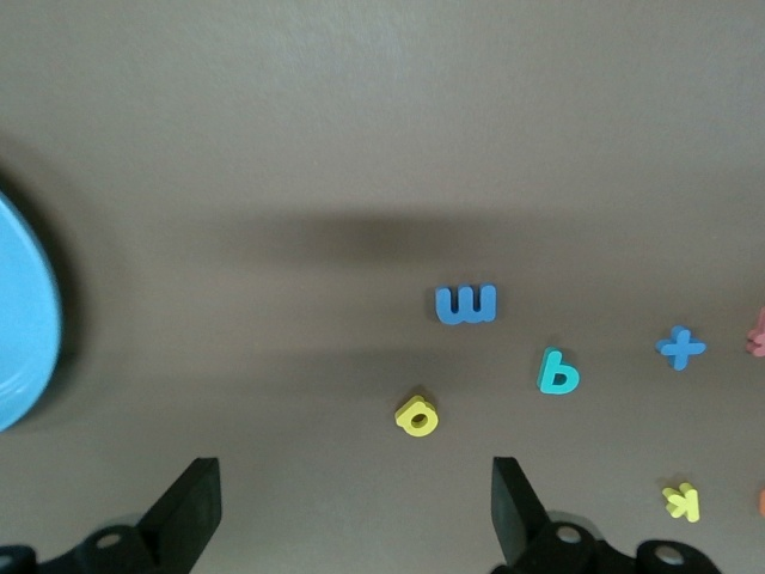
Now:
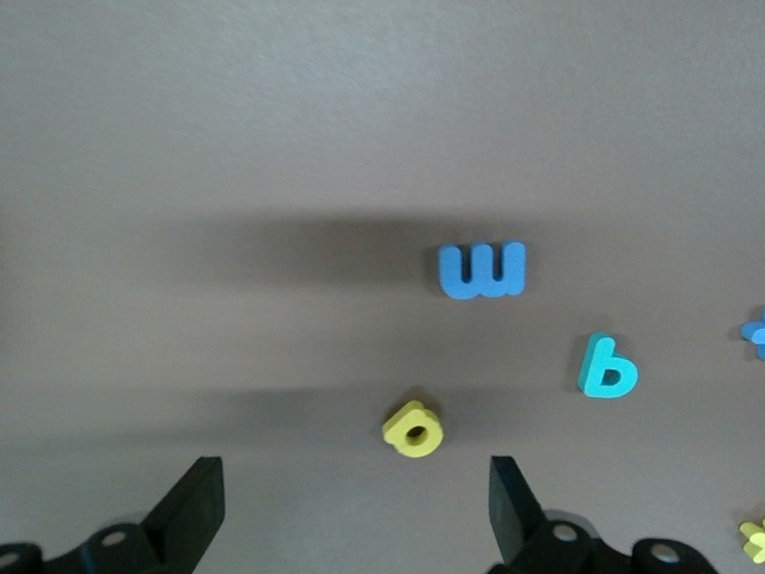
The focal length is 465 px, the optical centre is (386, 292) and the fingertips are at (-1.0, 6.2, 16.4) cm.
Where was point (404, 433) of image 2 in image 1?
[410, 419]
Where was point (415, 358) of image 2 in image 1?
[418, 365]
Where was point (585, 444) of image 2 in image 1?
[542, 428]
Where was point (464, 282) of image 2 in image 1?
[453, 313]
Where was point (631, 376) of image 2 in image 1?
[574, 378]
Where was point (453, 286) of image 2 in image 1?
[445, 315]
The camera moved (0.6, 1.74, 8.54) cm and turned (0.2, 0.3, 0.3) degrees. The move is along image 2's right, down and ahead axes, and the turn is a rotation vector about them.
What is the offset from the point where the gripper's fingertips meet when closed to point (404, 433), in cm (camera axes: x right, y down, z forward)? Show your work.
Match in image 1: (410, 419)
Lens distortion: small, but the shift is too small to rely on once the turn is undone
Depth by eye ≈ 22.2 cm
Right of the camera = (x - centre x) * depth / focal length = (404 - 386) * 22.2 / 465 = 0.9 cm
Down from the camera = (y - centre y) * depth / focal length = (433 - 292) * 22.2 / 465 = 6.7 cm
Offset = (right, down, depth) - fingertips = (0.9, 6.7, 22.2) - (-1.0, 6.2, 16.4) = (1.9, 0.5, 5.8) cm
Is that point where the fingertips would close? no
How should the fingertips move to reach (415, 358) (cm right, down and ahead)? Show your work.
Match in image 1: (418, 365)
Lens distortion: small
Corrected for the turn = (418, 365) rotated by (-0.2, -0.3, -0.3) degrees = (416, 366)
Parallax in y = 366 - 358 = 8 px, too small to triangulate
Depth by eye ≈ 21.7 cm
Right of the camera = (x - centre x) * depth / focal length = (415 - 386) * 21.7 / 465 = 1.4 cm
Down from the camera = (y - centre y) * depth / focal length = (358 - 292) * 21.7 / 465 = 3.1 cm
Offset = (right, down, depth) - fingertips = (1.4, 3.1, 21.7) - (-1.0, 6.2, 16.4) = (2.4, -3.1, 5.3) cm
Is that point where the fingertips would close? no
